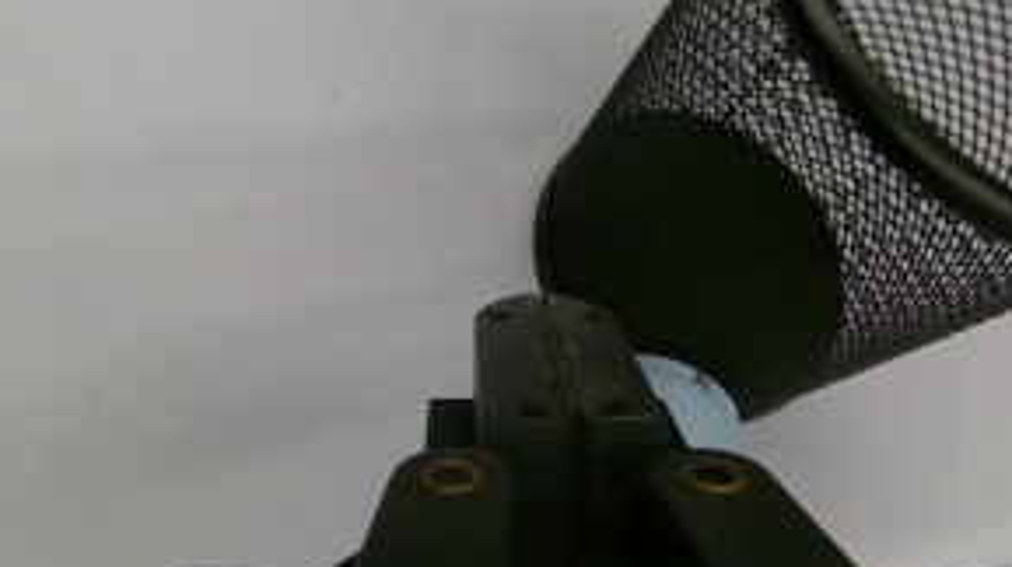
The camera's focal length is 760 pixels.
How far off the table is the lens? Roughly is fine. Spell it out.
six inches
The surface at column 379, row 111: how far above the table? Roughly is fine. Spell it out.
zero inches
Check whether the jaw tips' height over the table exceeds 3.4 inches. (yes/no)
no
